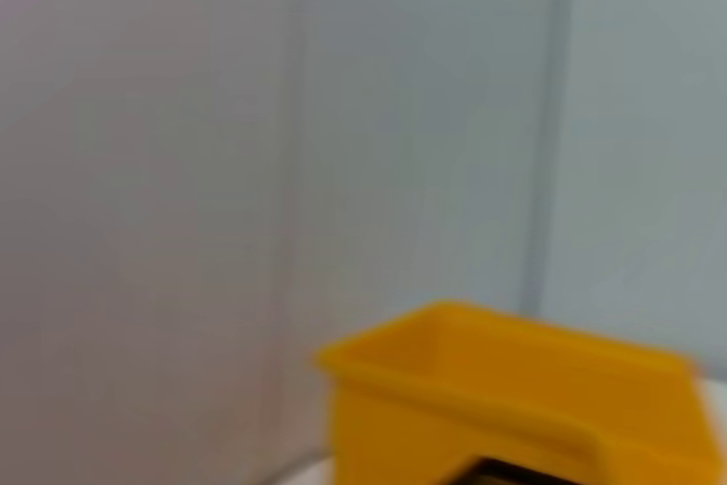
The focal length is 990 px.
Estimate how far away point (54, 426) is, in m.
0.524
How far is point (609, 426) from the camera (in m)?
0.626
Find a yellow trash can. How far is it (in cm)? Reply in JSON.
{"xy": [513, 407], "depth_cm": 51.1}
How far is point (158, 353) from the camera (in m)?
0.583
